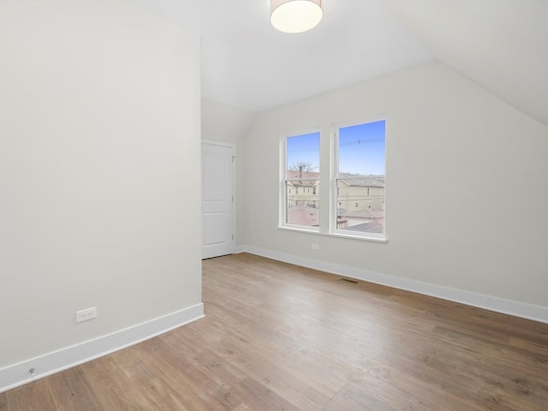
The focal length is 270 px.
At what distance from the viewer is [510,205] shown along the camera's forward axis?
2842mm

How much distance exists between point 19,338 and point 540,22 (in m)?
3.26

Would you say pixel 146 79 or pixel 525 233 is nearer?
pixel 146 79

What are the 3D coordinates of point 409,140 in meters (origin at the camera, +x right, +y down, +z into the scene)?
(1.70, -0.82, 3.43)

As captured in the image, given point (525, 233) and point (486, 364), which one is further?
point (525, 233)

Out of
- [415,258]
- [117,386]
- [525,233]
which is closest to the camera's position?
[117,386]

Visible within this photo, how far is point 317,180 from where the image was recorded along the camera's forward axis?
4524 millimetres

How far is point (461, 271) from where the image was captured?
311 cm

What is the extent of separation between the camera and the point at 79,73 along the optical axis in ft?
6.21

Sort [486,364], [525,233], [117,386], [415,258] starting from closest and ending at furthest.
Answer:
[117,386] < [486,364] < [525,233] < [415,258]

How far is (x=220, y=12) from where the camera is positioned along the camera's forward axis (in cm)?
239

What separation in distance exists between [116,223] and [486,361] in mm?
3036

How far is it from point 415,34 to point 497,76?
813 millimetres

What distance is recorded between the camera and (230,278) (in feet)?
12.7

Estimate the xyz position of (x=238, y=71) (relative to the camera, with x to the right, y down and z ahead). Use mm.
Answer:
(-487, -1803, 3580)

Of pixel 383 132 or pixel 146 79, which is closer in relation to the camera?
pixel 146 79

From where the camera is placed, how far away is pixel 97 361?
1.95 meters

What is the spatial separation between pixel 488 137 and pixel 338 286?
2.39m

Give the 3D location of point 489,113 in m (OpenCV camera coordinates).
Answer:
(2.26, -0.97, 2.90)

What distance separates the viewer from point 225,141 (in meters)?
5.18

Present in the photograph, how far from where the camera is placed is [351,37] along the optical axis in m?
2.79

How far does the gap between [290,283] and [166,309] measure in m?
1.76

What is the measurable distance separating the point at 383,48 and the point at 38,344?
4068mm
